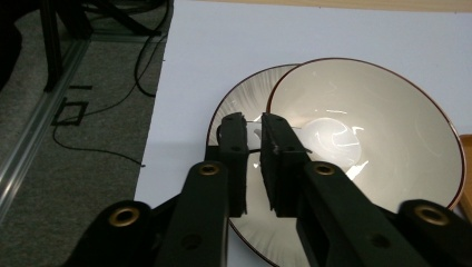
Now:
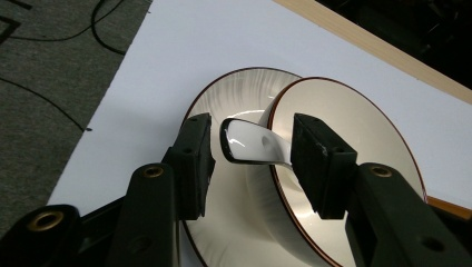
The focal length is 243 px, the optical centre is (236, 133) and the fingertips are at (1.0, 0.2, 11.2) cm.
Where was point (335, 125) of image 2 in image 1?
[343, 98]
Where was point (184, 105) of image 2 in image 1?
[207, 123]
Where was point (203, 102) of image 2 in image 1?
[220, 116]
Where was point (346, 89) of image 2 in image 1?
[340, 62]
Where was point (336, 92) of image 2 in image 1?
[331, 69]
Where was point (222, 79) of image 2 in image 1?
[231, 92]
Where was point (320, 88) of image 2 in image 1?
[310, 72]
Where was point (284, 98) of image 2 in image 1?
[277, 94]
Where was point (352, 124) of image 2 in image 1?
[359, 92]
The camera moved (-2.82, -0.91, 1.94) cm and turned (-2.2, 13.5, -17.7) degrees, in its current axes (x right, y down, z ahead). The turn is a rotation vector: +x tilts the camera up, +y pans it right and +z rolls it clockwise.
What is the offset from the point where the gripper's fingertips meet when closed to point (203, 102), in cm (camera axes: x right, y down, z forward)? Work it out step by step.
In image 1: (220, 116)
Lens distortion: small
Without the rotation = (220, 116) rotated by (2.2, -13.5, 17.7) degrees = (169, 92)
Parallax in x = 169 - 203 = -34 px
Pixels from centre = 169 - 236 = -67 px
Depth = (focal length * move right - pixels from centre * move ahead) / parallax = (243 * (-2.82) - (-67) * 1.94) / (-34) = (-685.26 - (-129.98)) / (-34) = -555.28 / (-34) = 16.3 cm
Right of the camera = (x - centre x) * depth / focal length = (203 - 236) * 16.3 / 243 = -2.2 cm
Down from the camera = (y - centre y) * depth / focal length = (102 - 133) * 16.3 / 243 = -2.1 cm
From the fingertips = (right, down, depth) - fingertips = (-2.2, -2.1, 16.3) - (1.0, 0.2, 11.2) = (-3.2, -2.3, 5.1) cm
Is that point where the fingertips would close? no
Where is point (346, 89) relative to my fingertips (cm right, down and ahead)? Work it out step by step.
In image 1: (340, 62)
Lens distortion: small
Without the rotation = (340, 62) rotated by (2.2, -13.5, 17.7) degrees = (295, 82)
Parallax in x = 295 - 346 = -51 px
Pixels from centre = 295 - 236 = 59 px
Depth = (focal length * move right - pixels from centre * move ahead) / parallax = (243 * (-2.82) - 59 * 1.94) / (-51) = (-685.26 - 114.46) / (-51) = -799.72 / (-51) = 15.7 cm
Right of the camera = (x - centre x) * depth / focal length = (346 - 236) * 15.7 / 243 = 7.1 cm
Down from the camera = (y - centre y) * depth / focal length = (89 - 133) * 15.7 / 243 = -2.8 cm
From the fingertips = (right, down, depth) - fingertips = (7.1, -2.8, 15.7) - (1.0, 0.2, 11.2) = (6.1, -3.0, 4.5) cm
Is that point where the fingertips would close? no
